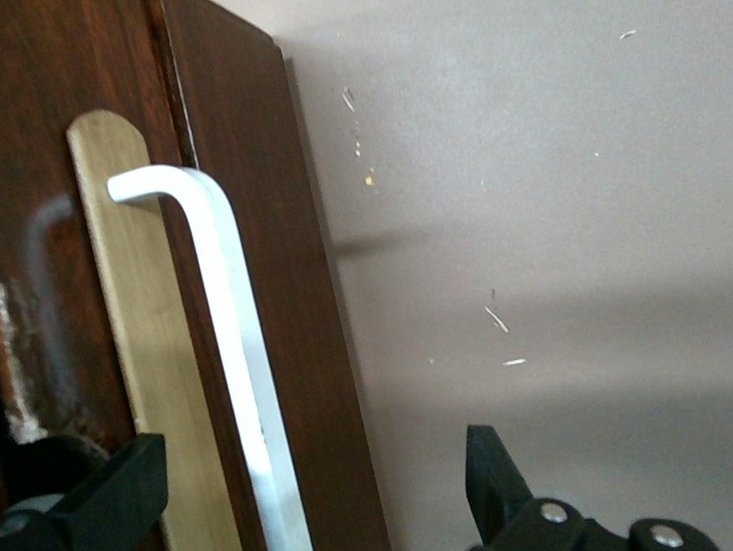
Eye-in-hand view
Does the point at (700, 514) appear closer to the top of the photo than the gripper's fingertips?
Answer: No.
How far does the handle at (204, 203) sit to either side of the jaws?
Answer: About 0.028 metres left.
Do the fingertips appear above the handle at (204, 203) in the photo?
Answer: No.
